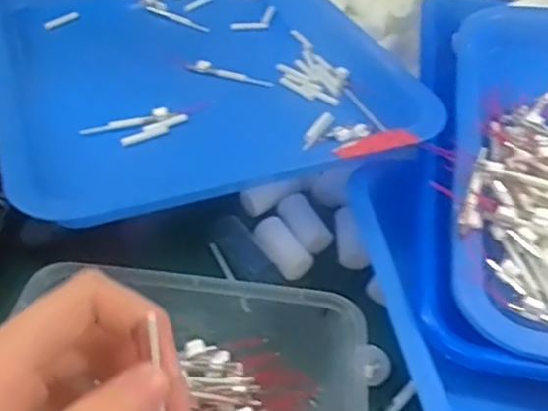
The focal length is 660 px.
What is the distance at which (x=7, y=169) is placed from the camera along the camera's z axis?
34.3cm

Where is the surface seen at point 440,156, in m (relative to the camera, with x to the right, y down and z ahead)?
(0.098, -0.030, 0.403)

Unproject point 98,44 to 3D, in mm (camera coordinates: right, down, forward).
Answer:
(-141, -128, 508)

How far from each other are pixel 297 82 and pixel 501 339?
0.224 m

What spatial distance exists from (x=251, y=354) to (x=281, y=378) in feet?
0.066

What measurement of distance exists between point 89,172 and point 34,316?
0.663 ft

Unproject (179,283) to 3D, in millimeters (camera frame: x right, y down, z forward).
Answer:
(-49, 40, 346)

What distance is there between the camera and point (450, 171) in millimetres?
393

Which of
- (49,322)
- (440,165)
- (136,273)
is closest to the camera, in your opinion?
(49,322)

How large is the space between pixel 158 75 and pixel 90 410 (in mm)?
332

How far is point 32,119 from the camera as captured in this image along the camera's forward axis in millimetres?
393

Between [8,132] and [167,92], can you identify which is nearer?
[8,132]

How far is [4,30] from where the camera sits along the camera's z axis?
479mm

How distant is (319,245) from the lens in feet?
1.431

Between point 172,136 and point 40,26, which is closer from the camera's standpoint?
point 172,136

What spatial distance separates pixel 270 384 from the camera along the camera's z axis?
0.356m

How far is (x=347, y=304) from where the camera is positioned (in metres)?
0.332

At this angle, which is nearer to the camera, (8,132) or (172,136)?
(8,132)

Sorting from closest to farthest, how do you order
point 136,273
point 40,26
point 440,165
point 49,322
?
point 49,322 → point 136,273 → point 440,165 → point 40,26

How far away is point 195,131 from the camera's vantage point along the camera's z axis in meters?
0.431

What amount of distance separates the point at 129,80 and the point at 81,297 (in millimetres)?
308

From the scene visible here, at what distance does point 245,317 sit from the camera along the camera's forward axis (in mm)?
410
